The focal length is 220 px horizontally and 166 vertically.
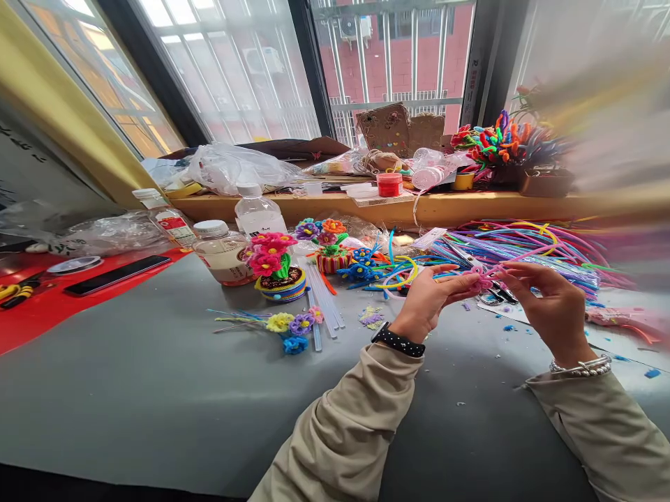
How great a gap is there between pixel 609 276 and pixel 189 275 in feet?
2.617

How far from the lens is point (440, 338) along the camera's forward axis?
0.281 metres

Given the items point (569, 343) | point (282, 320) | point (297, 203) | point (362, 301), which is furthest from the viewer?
point (297, 203)

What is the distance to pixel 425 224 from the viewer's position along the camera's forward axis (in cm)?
57.1

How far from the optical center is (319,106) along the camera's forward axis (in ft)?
3.228

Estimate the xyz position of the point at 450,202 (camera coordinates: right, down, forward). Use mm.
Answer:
(277, -156, 481)

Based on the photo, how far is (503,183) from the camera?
490mm

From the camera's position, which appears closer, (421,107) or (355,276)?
(355,276)

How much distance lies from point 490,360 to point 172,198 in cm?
94.4

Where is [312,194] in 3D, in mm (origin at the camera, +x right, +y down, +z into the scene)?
(-54, -204, 631)

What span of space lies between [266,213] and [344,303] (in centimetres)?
23.0

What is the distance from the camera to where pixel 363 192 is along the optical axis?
523mm

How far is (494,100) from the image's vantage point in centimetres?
70.9

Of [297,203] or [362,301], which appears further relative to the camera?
[297,203]

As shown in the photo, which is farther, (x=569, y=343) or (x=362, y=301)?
(x=362, y=301)

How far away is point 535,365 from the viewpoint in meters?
0.217

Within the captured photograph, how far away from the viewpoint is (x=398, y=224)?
0.618m

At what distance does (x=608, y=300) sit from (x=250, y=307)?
600 mm

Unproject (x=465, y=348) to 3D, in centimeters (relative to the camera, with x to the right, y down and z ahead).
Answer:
(17.0, 17.2, 26.1)

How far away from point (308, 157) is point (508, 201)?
0.807 m

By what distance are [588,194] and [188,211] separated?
3.653ft

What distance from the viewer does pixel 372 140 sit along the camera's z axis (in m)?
0.997

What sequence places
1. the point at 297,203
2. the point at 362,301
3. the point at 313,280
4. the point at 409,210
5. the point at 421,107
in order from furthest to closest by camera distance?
the point at 421,107
the point at 297,203
the point at 409,210
the point at 313,280
the point at 362,301
